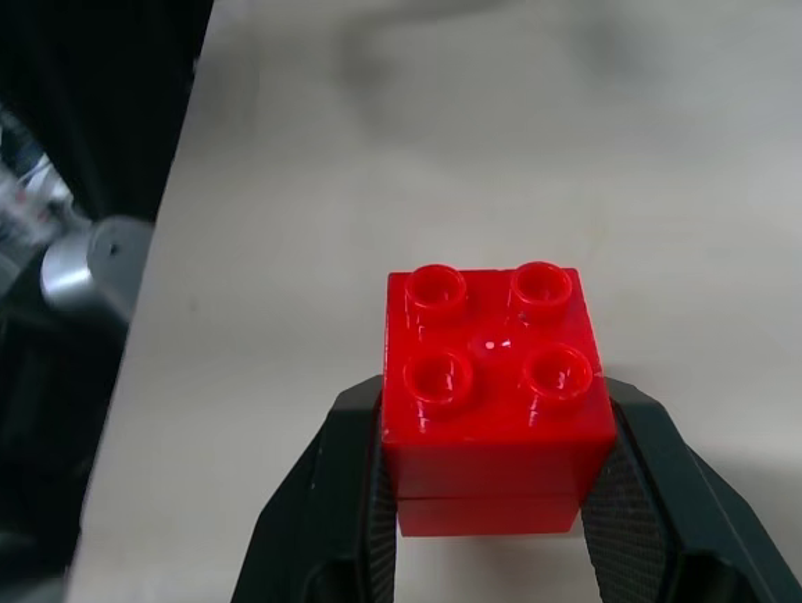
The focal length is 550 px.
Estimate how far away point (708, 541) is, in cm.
5.9
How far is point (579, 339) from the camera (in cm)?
7.9
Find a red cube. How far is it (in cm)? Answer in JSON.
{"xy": [497, 413], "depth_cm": 7.3}
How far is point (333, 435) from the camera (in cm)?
7.1
